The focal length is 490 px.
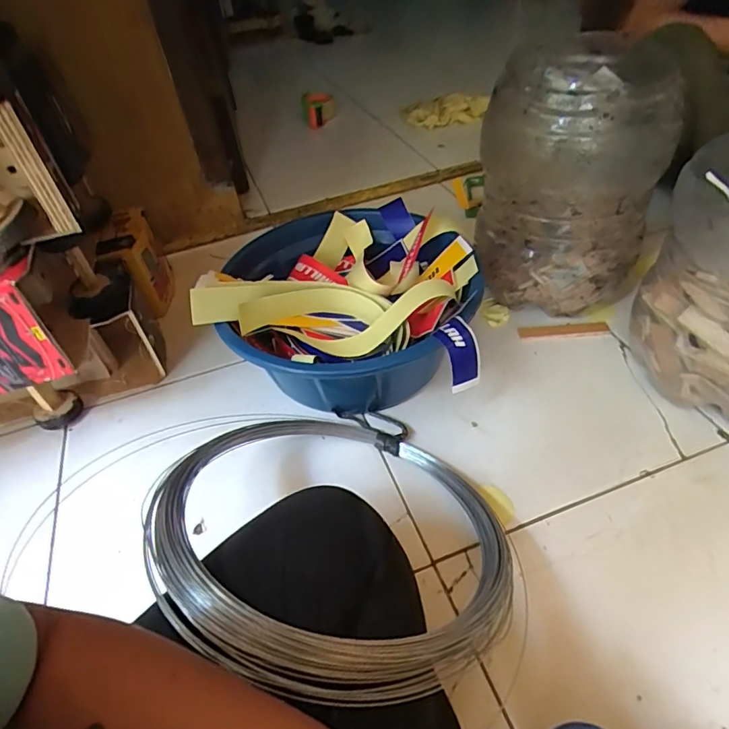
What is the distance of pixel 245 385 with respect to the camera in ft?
2.429

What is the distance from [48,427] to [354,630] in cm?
54.9

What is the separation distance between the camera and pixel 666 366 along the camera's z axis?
595 mm

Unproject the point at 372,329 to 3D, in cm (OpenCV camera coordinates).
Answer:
(1.0, -4.7, 65.9)

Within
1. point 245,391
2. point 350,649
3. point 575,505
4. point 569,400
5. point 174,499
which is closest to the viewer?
point 350,649

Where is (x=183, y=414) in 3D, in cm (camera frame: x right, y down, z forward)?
(-26.2, 7.3, 70.8)

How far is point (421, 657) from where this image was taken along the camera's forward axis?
1.142 ft

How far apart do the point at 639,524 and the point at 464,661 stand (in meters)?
0.279

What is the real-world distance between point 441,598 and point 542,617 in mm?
97

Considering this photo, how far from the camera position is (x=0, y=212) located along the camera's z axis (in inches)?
19.44

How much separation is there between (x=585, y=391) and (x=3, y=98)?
2.369ft

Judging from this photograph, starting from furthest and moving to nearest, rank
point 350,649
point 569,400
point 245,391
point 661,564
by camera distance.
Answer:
point 245,391
point 569,400
point 661,564
point 350,649

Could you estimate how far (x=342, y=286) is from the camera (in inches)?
27.16

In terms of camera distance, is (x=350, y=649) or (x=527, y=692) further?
(x=527, y=692)

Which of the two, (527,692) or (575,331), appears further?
(575,331)

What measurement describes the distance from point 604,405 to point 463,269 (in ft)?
0.862

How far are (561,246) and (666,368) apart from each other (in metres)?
0.210

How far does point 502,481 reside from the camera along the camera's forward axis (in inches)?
23.15

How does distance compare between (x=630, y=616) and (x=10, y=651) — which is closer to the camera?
(x=10, y=651)

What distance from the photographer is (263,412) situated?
65.9 cm

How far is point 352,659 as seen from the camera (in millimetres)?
334

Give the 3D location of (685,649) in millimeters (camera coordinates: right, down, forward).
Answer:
(293, 261, 446)

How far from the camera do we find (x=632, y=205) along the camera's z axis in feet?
2.085
